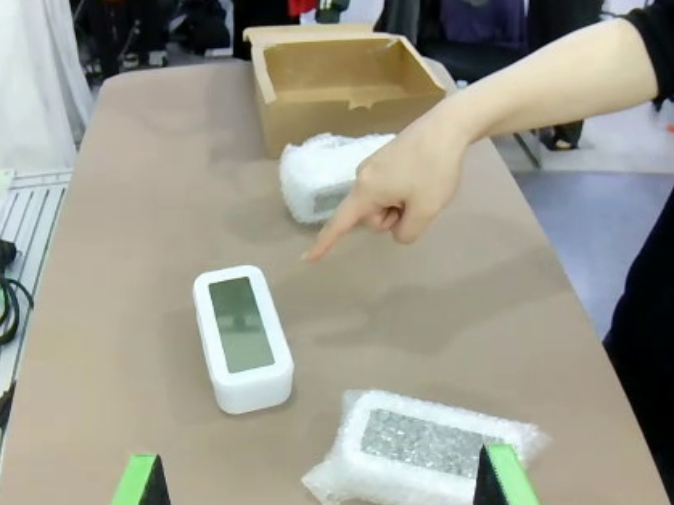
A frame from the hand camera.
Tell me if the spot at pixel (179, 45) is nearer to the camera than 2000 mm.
No
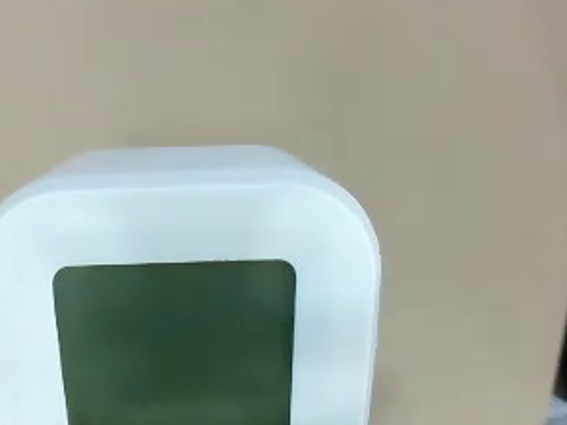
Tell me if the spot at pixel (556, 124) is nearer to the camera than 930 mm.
Yes
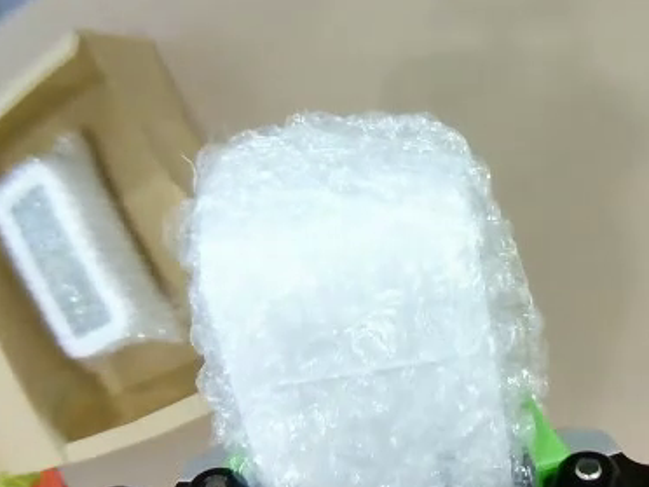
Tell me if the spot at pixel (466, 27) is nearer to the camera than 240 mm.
No
